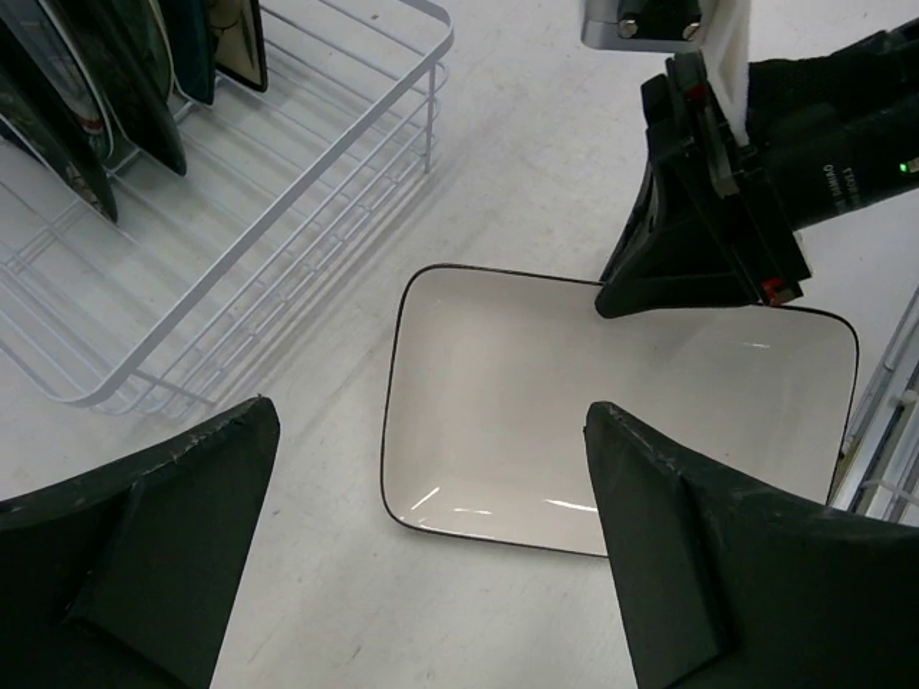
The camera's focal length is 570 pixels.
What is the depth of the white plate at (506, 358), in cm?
32.8
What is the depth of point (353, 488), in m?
0.356
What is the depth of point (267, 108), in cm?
46.3
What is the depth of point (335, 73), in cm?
47.4
